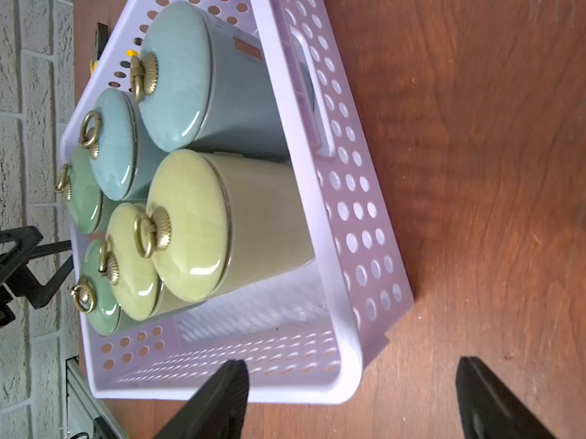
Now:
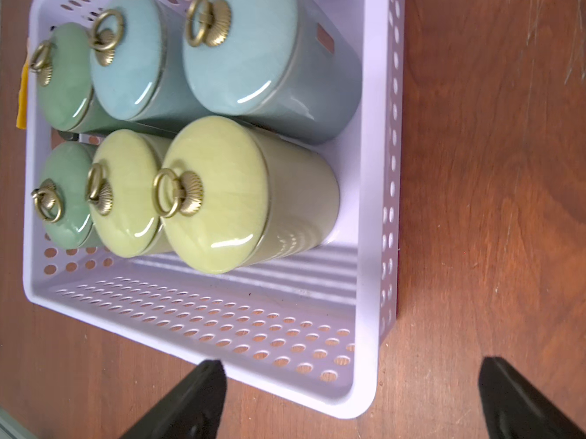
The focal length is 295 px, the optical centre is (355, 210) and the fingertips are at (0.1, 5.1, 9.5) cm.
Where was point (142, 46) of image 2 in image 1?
[115, 128]
